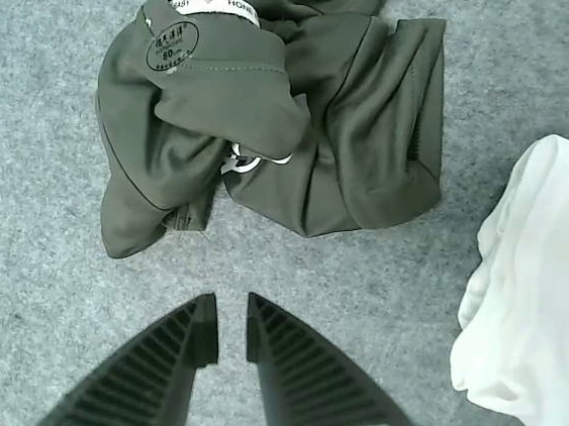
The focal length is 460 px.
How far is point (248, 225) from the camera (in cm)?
23.2
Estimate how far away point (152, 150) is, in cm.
19.9
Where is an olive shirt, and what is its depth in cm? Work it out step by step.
Pixel: (332, 93)
Endpoints: (99, 121), (442, 121)
Span in the image = 442 - 99 = 343 px
True span: about 15.7 cm
Distance from the camera = focal length * true span / span in the image = 460 * 15.7 / 343 = 21.1 cm
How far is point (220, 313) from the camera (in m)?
0.236
